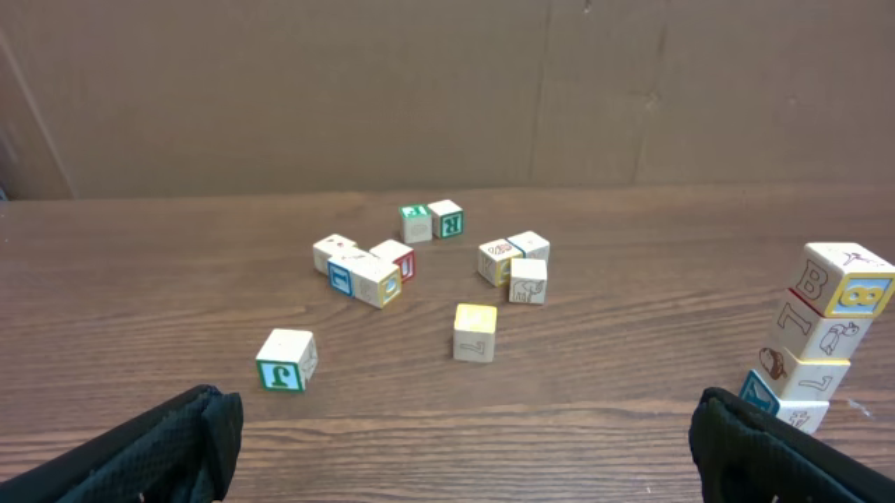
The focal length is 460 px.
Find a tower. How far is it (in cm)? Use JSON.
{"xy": [828, 336], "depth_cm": 24.6}
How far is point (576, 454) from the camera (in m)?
0.27
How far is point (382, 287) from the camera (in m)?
0.38
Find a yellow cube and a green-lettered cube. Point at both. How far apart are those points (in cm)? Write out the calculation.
Yellow cube: pixel (476, 333), depth ≈ 32.5 cm
Green-lettered cube: pixel (287, 359), depth ≈ 29.8 cm
Gap in the image plane ≈ 12.6 cm
Depth gap = 32.5 − 29.8 = 2.7 cm
Distance = √(gap in the image plane² + depth gap²) = √(12.6² + 2.7²) = 12.9 cm
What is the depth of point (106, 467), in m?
0.06
